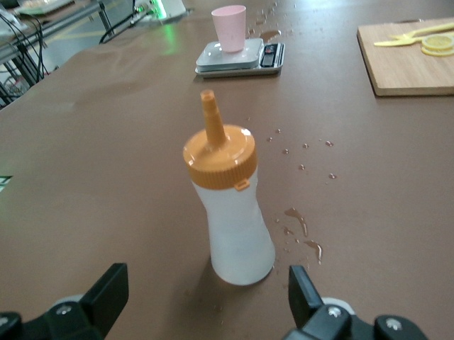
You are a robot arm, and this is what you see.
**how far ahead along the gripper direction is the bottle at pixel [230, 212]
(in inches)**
approximately 2in

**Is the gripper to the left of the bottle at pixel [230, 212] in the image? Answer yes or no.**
yes

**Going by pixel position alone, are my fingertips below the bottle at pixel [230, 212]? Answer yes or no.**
yes

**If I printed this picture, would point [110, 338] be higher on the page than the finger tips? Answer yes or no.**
no

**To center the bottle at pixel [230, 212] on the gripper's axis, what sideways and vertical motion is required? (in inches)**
right: 1in / up: 1in

